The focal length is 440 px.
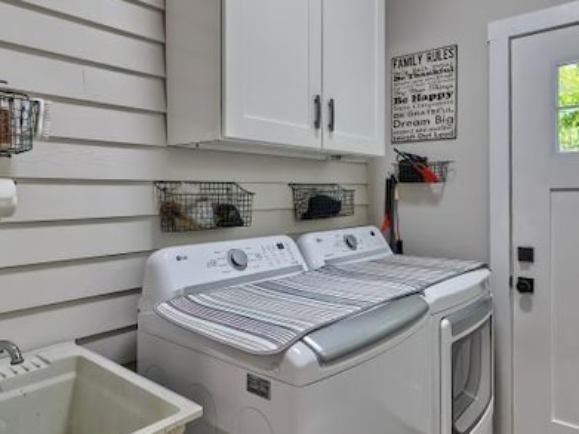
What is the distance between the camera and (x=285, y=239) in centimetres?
183

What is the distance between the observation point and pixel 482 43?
212 cm

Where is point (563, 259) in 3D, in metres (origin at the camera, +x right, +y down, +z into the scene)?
(1.23, 0.19, 1.93)

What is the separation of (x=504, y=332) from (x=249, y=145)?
1509mm

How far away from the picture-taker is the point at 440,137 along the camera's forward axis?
90.0 inches

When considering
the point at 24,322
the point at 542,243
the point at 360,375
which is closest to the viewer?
the point at 360,375

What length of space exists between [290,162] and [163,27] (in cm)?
82

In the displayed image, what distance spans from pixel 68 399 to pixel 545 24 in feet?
7.67

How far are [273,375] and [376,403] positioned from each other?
13.5 inches

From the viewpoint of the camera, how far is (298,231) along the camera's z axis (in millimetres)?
2179

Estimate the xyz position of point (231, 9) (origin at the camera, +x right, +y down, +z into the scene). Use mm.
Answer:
(-186, -678, 1413)

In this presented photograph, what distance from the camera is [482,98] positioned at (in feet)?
6.99

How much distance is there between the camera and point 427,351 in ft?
4.67

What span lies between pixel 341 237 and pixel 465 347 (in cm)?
71

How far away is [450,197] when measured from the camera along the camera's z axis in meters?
2.27

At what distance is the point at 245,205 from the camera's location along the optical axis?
6.15ft

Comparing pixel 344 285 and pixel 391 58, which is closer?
pixel 344 285

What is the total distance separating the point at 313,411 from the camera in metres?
1.02

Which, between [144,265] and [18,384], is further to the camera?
[144,265]

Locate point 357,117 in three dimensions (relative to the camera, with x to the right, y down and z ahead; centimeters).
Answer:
(31, -46, 198)

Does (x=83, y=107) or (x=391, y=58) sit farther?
(x=391, y=58)

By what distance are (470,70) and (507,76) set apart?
0.20 meters

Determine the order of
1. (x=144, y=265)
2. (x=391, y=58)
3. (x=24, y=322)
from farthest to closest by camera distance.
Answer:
(x=391, y=58) → (x=144, y=265) → (x=24, y=322)
